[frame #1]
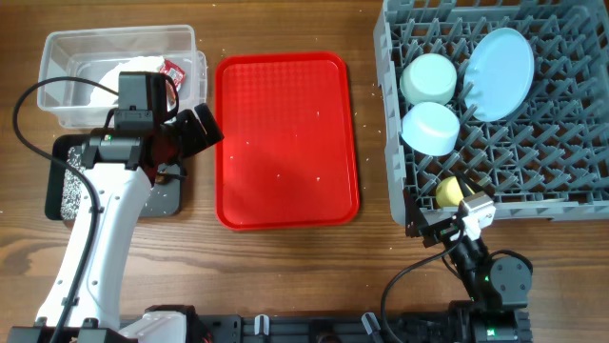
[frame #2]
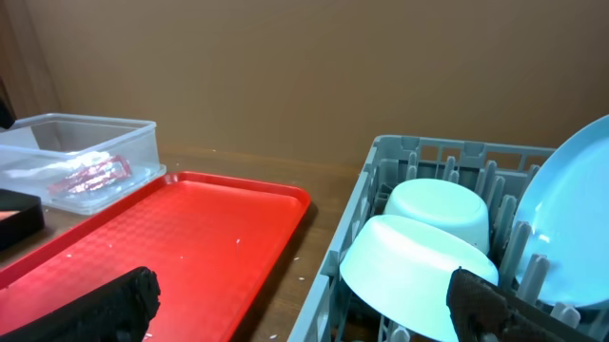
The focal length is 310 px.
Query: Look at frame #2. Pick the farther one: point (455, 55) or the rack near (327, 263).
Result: point (455, 55)
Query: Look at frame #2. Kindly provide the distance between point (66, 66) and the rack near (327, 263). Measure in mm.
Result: 954
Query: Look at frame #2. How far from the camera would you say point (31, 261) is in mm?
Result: 375
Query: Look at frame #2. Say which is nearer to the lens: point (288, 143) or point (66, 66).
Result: point (288, 143)
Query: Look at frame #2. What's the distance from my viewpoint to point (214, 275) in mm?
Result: 361
